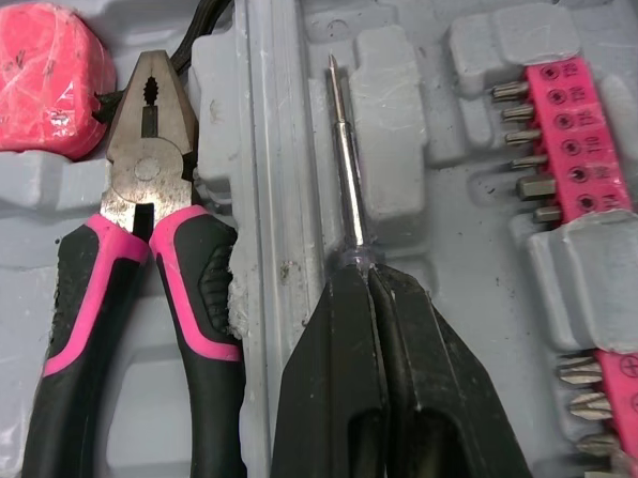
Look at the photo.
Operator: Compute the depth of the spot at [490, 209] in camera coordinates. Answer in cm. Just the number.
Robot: 11.2
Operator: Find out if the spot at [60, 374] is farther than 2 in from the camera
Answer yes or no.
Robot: yes
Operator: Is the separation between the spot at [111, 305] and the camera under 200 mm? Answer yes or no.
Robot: yes
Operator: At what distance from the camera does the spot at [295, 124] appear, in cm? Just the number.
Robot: 11.7
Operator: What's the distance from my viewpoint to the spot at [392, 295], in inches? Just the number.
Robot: 3.1
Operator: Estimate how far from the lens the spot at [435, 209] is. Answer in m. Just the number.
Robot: 0.116
